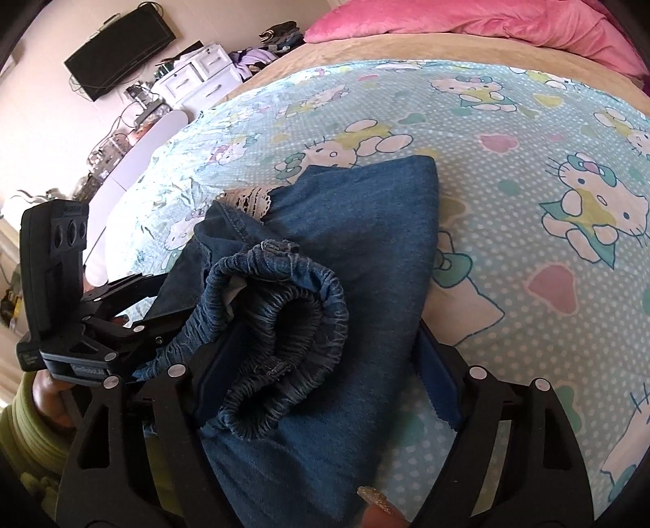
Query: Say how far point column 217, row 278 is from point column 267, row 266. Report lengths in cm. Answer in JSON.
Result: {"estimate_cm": 2.1}
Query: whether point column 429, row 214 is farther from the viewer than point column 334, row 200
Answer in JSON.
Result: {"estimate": false}
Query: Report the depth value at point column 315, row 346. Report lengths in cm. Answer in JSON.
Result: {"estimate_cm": 9.9}
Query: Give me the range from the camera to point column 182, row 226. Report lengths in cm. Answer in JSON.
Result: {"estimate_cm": 28.6}
